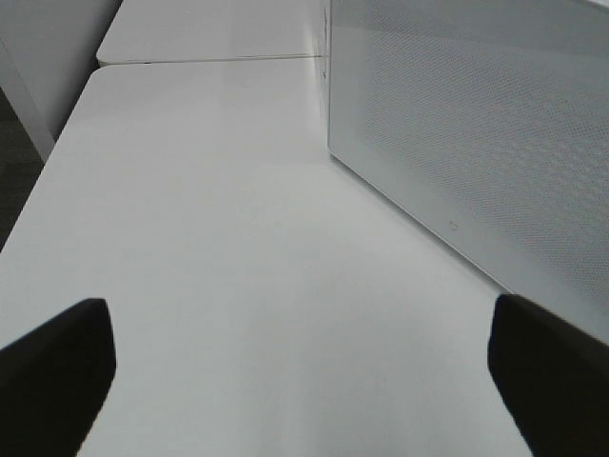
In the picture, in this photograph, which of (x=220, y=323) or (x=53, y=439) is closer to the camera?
(x=53, y=439)

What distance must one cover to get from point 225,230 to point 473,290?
9.66 inches

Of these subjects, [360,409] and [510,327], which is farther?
[360,409]

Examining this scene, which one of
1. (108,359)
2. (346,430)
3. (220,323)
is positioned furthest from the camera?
(220,323)

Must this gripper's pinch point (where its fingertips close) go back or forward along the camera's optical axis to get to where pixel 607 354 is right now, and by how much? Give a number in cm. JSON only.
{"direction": "back", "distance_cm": 3.0}

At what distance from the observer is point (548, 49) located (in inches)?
11.35

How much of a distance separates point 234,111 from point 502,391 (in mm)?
557

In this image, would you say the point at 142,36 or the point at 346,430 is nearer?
the point at 346,430

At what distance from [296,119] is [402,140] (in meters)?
0.204

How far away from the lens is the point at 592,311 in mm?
351

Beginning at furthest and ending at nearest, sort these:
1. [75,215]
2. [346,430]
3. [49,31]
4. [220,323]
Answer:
[49,31], [75,215], [220,323], [346,430]

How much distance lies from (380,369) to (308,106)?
14.43 inches

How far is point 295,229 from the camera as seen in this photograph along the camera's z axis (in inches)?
18.92

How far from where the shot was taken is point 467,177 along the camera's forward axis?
39.1 centimetres

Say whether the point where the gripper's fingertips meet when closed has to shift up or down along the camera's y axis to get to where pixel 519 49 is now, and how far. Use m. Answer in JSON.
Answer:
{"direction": "up", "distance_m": 0.133}

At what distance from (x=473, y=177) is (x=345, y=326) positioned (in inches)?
6.44

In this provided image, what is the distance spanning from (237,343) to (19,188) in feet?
5.512

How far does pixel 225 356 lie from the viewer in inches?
15.39

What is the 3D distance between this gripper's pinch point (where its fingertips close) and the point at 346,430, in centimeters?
26.2

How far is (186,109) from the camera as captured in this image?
0.637 m

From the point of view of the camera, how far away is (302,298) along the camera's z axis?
1.394 feet

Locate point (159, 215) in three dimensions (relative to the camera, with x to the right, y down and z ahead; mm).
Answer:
(-154, 9, 506)

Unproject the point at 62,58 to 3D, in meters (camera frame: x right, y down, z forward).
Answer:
(-0.349, -0.217, 0.689)

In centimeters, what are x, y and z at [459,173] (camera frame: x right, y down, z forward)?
(13.1, -2.9, 39.6)

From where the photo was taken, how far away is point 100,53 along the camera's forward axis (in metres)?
0.757

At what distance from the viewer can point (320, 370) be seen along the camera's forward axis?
0.378m

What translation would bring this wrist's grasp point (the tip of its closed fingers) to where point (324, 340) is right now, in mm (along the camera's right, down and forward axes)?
(19, 80, 275)
